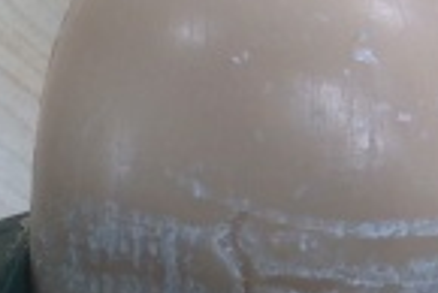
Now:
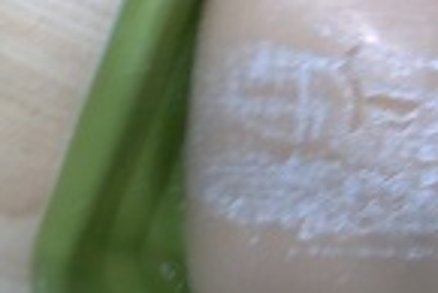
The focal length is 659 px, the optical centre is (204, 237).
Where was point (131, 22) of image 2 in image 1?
moved
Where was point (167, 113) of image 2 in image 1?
moved
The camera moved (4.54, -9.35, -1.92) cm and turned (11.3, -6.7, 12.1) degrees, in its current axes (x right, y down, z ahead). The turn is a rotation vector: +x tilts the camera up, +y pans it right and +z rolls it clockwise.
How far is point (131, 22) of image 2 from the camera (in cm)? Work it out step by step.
In image 1: it moved, so can't triangulate
Depth by eye ≈ 10.9 cm
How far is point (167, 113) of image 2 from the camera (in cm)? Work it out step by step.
In image 1: it moved, so can't triangulate
Depth by eye ≈ 12.6 cm
